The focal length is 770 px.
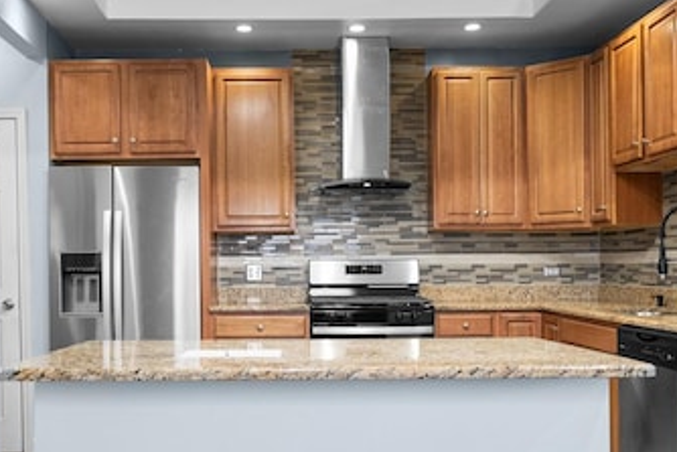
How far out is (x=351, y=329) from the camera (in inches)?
179

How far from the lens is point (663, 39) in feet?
12.6

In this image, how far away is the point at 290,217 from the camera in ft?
16.1

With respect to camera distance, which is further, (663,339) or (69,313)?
(69,313)

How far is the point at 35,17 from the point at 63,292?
1565mm

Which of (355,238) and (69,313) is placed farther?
(355,238)

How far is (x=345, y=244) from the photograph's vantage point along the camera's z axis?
17.1 ft

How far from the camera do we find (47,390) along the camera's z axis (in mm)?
2022

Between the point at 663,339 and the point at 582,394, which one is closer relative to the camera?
the point at 582,394

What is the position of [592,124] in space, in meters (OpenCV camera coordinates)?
(1.50, -0.59, 4.73)

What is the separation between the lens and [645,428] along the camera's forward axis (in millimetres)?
3395

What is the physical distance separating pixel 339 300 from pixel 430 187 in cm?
95

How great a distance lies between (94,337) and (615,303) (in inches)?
128

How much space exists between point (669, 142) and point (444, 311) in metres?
1.55

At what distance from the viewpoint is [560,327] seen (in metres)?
4.39

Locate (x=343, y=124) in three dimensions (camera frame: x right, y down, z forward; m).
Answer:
(0.03, -0.63, 4.91)

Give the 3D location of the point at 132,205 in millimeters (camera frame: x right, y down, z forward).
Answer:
(-1211, -116, 4489)

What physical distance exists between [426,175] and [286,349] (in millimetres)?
3113

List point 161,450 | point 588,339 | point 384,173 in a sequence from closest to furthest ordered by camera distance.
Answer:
point 161,450
point 588,339
point 384,173

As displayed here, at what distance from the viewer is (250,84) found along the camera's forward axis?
4.92m

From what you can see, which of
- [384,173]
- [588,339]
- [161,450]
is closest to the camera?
[161,450]

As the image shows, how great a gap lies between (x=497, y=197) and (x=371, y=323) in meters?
1.19

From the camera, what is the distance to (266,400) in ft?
6.76
